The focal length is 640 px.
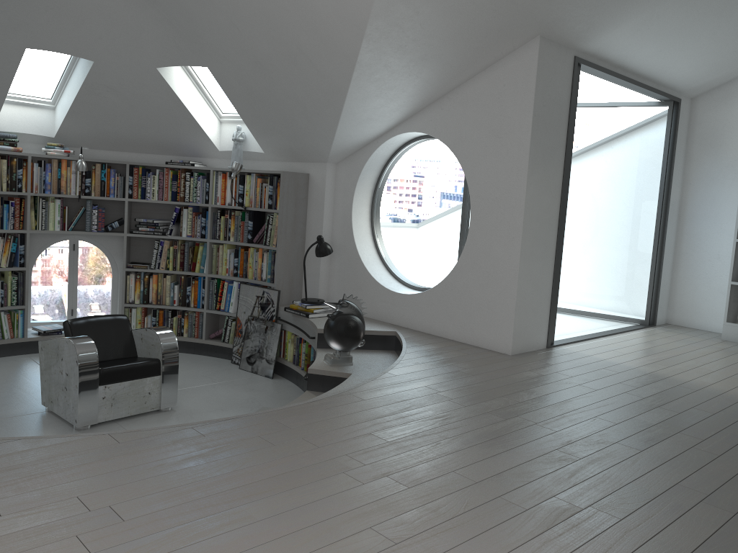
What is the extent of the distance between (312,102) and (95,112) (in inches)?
99.8

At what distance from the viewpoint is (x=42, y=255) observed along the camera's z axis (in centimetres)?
2941

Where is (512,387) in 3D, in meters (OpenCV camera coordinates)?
(0.93, 0.84, 4.12)

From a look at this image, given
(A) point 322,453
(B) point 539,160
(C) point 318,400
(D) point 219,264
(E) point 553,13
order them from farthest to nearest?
(D) point 219,264 → (B) point 539,160 → (E) point 553,13 → (C) point 318,400 → (A) point 322,453

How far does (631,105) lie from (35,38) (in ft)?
19.0

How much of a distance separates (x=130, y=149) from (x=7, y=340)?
236cm

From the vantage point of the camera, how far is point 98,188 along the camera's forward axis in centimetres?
678

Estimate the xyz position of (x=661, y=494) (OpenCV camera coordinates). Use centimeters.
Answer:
(122, 99, 267)

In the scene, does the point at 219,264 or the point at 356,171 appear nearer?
the point at 356,171

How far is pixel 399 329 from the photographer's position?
18.8 feet

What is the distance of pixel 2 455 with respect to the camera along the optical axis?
260 centimetres

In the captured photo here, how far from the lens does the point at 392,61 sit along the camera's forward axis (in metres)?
4.70

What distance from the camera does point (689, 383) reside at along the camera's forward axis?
4.53 meters

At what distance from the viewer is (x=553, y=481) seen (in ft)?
8.93

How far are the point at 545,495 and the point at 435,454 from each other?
0.53m

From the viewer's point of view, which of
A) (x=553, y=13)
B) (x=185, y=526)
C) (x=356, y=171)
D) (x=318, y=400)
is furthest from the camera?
(x=356, y=171)

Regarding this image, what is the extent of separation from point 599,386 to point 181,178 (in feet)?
15.6

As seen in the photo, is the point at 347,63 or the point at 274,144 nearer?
the point at 347,63

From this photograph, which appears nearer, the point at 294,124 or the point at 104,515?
the point at 104,515

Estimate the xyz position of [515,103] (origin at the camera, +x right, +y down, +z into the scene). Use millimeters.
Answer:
(1136, -1194, 4948)

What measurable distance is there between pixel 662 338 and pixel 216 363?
4.49m

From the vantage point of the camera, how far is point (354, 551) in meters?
2.08

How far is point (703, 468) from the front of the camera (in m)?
2.98
